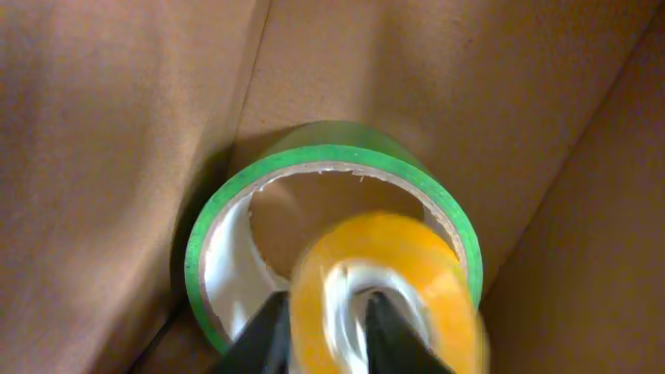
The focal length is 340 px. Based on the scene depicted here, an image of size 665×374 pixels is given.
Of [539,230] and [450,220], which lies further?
[539,230]

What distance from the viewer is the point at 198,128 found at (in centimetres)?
10.2

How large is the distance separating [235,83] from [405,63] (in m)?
0.062

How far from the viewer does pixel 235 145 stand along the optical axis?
0.454ft

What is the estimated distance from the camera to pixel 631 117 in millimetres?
113

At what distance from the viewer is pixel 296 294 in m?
0.090

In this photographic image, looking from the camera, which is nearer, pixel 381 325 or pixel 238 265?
pixel 381 325

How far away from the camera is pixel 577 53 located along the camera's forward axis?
12.1 centimetres

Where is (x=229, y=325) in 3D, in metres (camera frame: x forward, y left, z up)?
(0.111, 0.034, -0.045)

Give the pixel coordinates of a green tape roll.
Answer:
(311, 165)

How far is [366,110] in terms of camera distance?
0.132 m

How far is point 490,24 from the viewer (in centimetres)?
12.0

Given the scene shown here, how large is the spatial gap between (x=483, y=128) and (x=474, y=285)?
6.4 cm

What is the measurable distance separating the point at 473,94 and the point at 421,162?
0.106 ft

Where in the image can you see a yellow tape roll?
(379, 234)

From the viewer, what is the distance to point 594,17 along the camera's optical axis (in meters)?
0.117

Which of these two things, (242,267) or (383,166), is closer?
(383,166)

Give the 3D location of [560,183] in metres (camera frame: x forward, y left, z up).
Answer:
(0.133, -0.090, 0.002)
